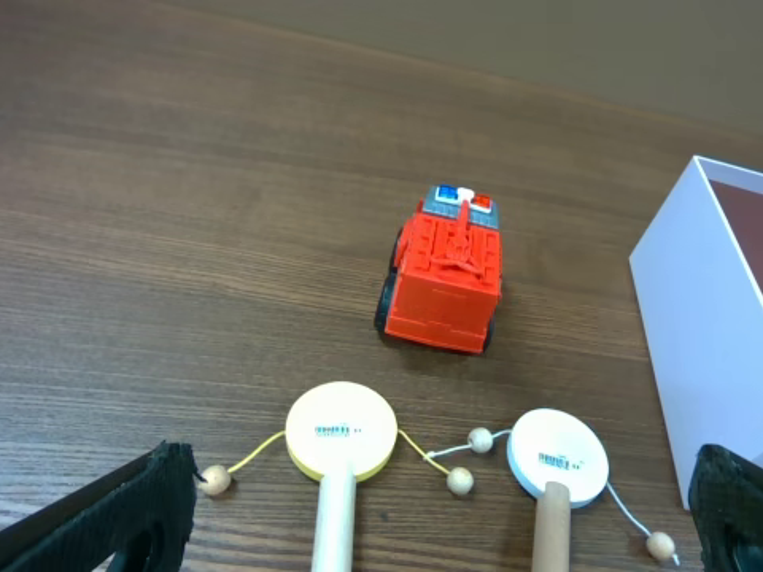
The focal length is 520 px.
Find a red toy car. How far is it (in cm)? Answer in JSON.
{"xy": [442, 283], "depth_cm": 23.3}
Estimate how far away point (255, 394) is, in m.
0.247
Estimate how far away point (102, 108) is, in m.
0.375
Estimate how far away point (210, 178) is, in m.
0.348
